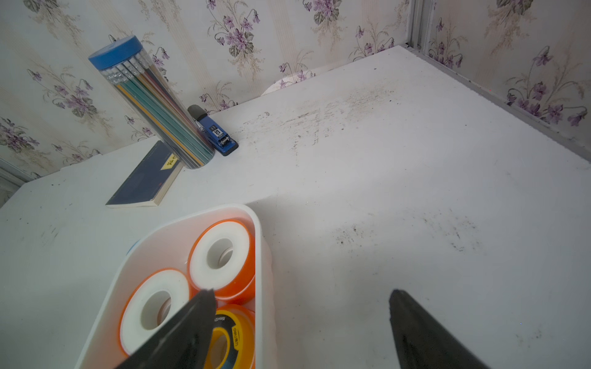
Question: L/R offset to the box located at column 259, row 255 from the tips, in centimeters?
Answer: left: 3.5 centimeters

Question: Along the approach axis only, how far from the fingertips to the box located at column 259, row 255, in centimeters?
Answer: 7.7 centimeters

